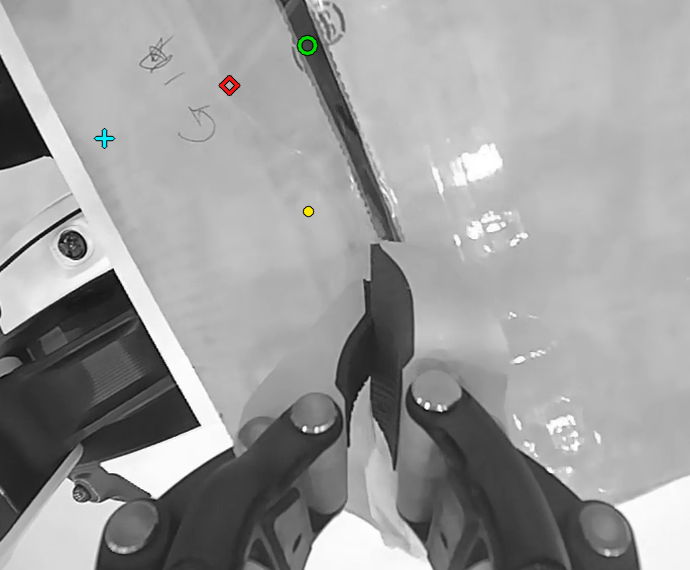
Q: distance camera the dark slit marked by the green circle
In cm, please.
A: 13 centimetres.
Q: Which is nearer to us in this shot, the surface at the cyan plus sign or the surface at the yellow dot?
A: The surface at the yellow dot.
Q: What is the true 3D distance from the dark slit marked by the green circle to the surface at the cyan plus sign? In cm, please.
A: 9 centimetres.
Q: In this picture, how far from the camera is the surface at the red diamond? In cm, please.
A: 15 centimetres.
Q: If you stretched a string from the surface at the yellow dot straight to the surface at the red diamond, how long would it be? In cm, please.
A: 5 centimetres.
